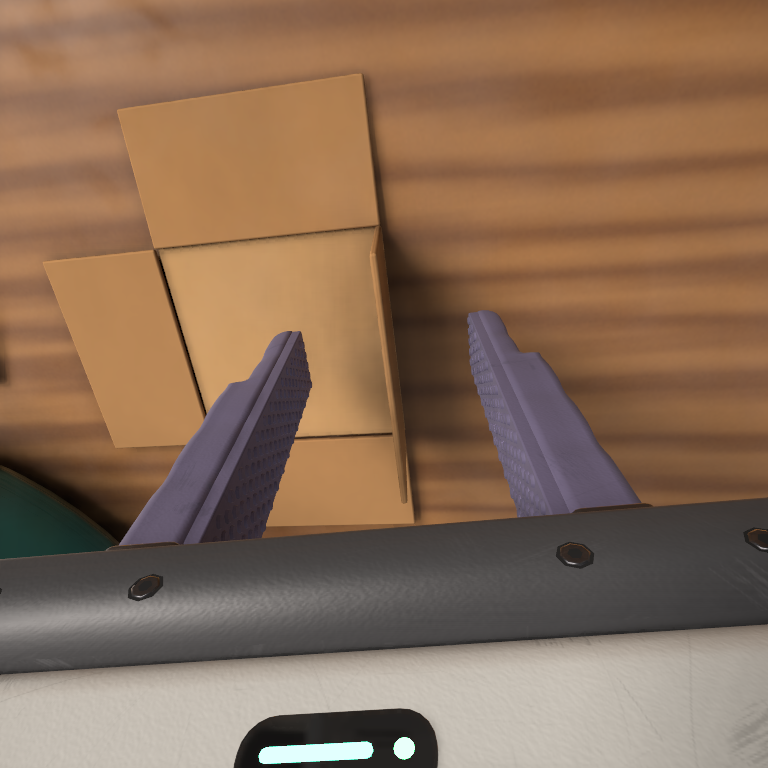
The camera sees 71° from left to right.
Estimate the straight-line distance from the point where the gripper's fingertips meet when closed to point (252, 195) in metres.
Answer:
0.09

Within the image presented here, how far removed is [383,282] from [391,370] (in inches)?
1.29

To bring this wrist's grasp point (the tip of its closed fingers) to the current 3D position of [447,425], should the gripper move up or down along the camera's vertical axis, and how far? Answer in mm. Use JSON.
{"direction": "down", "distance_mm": 33}

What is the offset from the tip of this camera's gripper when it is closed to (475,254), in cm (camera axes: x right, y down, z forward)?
(3.7, -4.1, 1.6)

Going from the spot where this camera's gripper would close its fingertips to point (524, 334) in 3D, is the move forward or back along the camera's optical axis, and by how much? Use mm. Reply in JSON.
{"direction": "forward", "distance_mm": 29}

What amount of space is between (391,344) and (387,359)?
0.079 ft

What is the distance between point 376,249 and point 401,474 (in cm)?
8.6

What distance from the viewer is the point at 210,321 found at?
247 mm

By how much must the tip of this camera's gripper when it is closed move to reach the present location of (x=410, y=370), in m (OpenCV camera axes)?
(0.011, 0.007, 0.042)

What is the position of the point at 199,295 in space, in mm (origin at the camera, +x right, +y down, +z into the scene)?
(-84, -40, 242)

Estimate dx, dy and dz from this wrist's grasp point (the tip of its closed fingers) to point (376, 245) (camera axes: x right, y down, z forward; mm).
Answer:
(-4, -34, -26)

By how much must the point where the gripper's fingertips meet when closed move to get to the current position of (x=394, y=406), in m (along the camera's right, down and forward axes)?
(0.002, 0.021, -0.014)

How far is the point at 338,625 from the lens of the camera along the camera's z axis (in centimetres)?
6.4

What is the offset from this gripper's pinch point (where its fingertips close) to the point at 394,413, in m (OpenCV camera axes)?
(0.002, 0.024, -0.013)

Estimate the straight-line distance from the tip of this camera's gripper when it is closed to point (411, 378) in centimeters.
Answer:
4.7

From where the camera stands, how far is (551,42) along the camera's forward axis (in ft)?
0.62

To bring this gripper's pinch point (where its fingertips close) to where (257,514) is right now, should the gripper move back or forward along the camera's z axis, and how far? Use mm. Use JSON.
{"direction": "back", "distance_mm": 76}

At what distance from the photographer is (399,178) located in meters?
0.21

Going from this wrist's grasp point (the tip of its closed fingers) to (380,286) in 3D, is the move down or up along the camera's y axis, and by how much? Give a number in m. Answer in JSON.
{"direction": "up", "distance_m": 0.019}

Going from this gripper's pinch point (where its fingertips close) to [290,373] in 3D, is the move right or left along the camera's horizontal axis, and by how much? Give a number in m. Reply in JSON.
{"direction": "left", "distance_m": 0.033}
